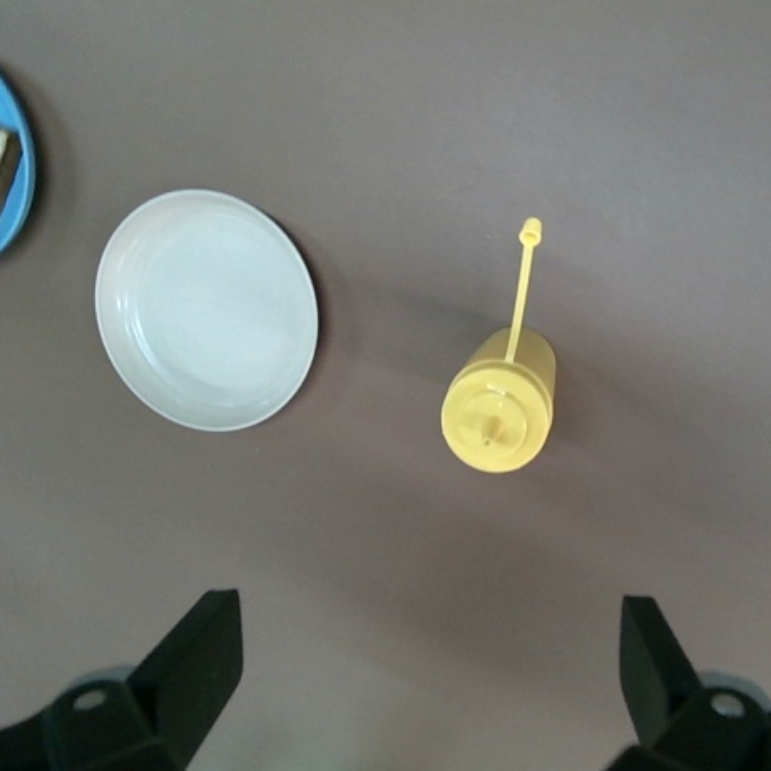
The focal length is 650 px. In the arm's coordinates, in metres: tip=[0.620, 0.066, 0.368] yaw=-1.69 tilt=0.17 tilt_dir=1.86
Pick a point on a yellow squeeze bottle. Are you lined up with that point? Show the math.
Yellow squeeze bottle: at (499, 398)
Where the gripper would land: (509, 421)
Error right in the picture ≈ -0.006 m
Error up in the picture ≈ 0.011 m
Picture right, in the arm's axes = (cos(yaw), sin(yaw)) = (cos(-1.69), sin(-1.69)) = (-0.119, -0.993)
Picture up, in the arm's axes = (-sin(yaw), cos(yaw)) = (0.993, -0.119)
Move = error right × picture right + error up × picture up = -0.006 × (-0.119, -0.993) + 0.011 × (0.993, -0.119) = (0.012, 0.005) m
New position = tip + move = (0.620, 0.066) + (0.012, 0.005) = (0.632, 0.071) m
Distance to move = √(0.012² + 0.005²) = 0.013 m
Lined up (within 0.02 m)? 0.013 < 0.02, so yes
